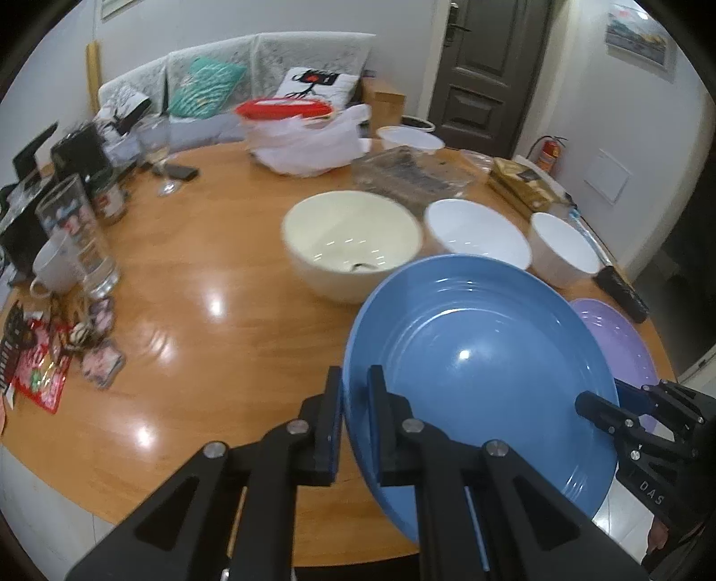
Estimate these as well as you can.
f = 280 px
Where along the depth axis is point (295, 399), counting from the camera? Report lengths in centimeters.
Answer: 19.9
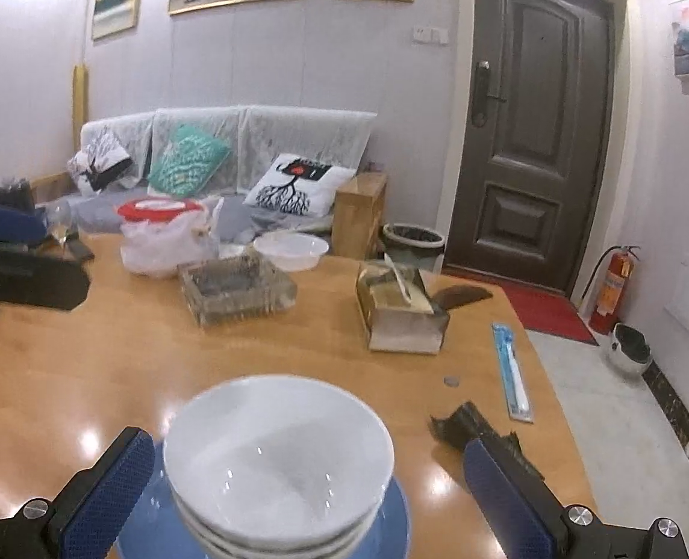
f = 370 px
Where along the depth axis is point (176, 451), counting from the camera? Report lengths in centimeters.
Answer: 16.5
